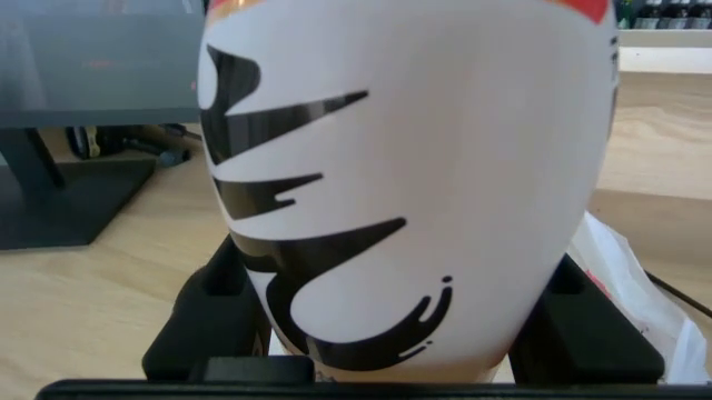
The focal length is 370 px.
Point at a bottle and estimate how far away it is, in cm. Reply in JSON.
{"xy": [412, 167], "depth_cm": 5.5}
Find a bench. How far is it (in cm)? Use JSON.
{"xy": [100, 300], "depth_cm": 32.0}
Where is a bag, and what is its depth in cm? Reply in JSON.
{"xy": [634, 290], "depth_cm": 24.5}
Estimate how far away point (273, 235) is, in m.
0.07
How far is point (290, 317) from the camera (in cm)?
7.5
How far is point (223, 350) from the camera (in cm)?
6.8
